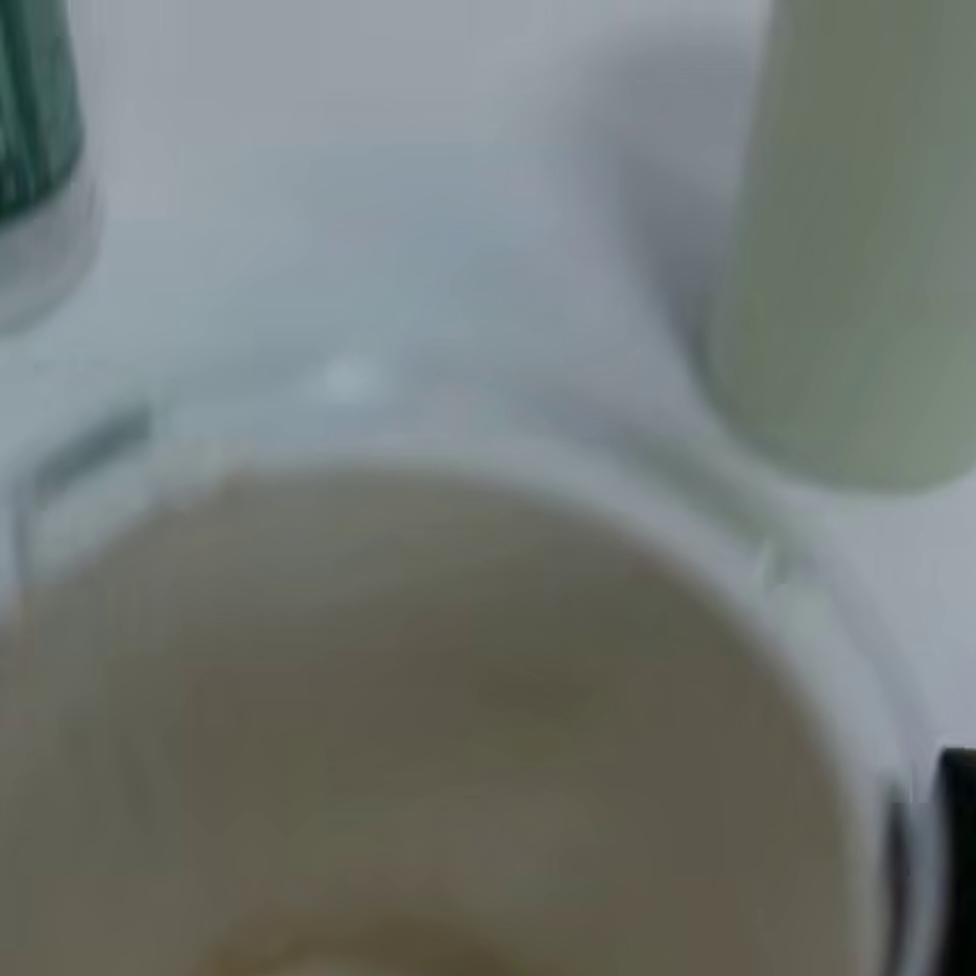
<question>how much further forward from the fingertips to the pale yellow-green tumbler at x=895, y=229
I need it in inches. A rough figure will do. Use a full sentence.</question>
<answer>Along the tool axis, the pale yellow-green tumbler at x=895, y=229 sits beyond the tool tip by 4 in.</answer>
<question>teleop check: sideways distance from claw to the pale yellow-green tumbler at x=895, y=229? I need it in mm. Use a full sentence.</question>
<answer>The lateral offset of the pale yellow-green tumbler at x=895, y=229 from the gripper fingertips is 82 mm right.</answer>
